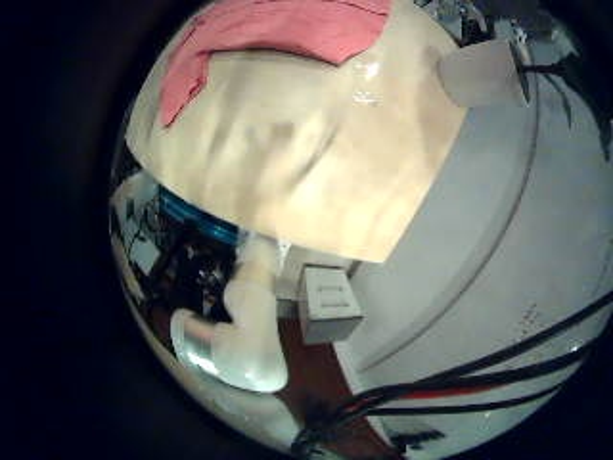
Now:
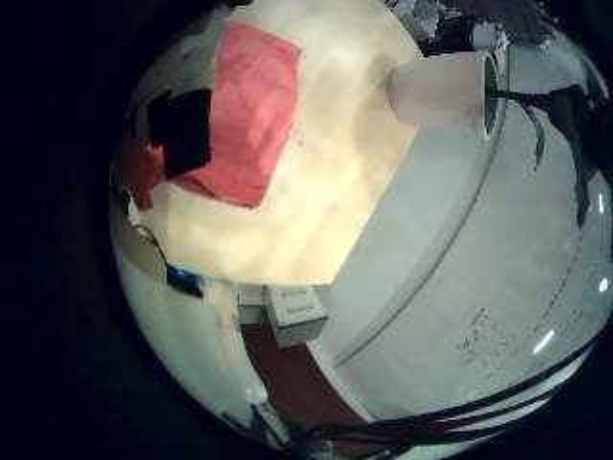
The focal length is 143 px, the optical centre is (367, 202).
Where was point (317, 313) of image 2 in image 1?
[351, 311]
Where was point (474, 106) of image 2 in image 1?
[510, 75]
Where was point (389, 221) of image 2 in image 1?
[437, 215]
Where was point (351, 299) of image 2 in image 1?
[390, 300]
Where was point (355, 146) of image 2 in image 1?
[417, 114]
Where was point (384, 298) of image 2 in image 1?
[427, 298]
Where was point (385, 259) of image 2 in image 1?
[432, 255]
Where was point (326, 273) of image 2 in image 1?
[380, 248]
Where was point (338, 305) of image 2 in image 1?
[376, 305]
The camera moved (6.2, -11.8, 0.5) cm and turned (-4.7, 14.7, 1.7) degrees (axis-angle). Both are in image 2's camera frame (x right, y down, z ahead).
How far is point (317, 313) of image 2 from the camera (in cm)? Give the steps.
Match in image 1: (351, 311)
Lens distortion: too large to triangulate
Estimated depth: about 90.2 cm
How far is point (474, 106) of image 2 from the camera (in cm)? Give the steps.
Match in image 1: (510, 75)
Lens distortion: too large to triangulate
Estimated depth: about 16.5 cm
